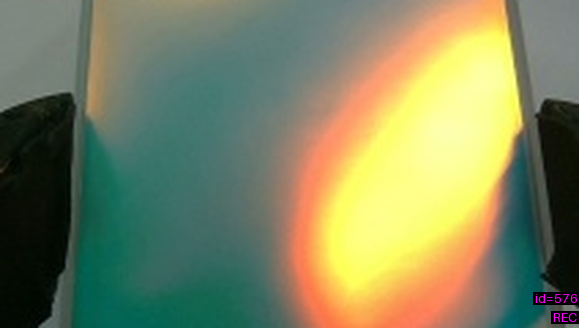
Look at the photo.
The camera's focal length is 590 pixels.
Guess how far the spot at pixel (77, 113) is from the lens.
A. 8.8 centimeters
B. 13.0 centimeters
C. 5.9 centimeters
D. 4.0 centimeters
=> A
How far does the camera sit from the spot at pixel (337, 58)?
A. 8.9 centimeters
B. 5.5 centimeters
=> A
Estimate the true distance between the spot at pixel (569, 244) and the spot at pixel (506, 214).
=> 0.9 centimeters.
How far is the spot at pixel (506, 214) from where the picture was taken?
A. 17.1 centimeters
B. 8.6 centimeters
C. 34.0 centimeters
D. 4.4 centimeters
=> B
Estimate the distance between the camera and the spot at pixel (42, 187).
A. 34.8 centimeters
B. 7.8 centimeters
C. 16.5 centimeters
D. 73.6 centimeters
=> B
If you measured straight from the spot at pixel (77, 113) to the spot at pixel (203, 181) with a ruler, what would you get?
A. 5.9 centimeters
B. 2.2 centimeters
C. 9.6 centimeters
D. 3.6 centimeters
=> B
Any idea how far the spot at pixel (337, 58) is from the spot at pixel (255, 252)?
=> 3.1 centimeters.
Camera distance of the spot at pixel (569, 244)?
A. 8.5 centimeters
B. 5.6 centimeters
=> A
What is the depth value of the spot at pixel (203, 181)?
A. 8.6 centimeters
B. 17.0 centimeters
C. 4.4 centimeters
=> A
